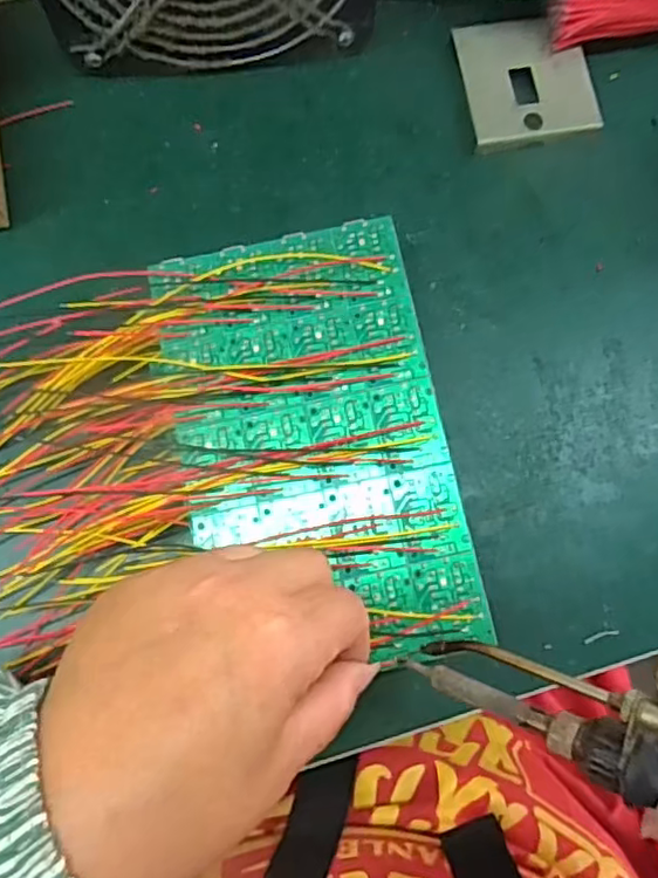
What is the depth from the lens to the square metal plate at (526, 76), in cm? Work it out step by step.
Edges: (464, 92), (588, 65)
Physical size parallel to the image plane ≈ 6.3 cm
Apparent size = √((588 - 464)² + (92 - 65)²) = 127 px
Focal length ≈ 700 px
Distance = focal length × physical size / apparent size = 700 × 6.3 / 127 = 34.7 cm
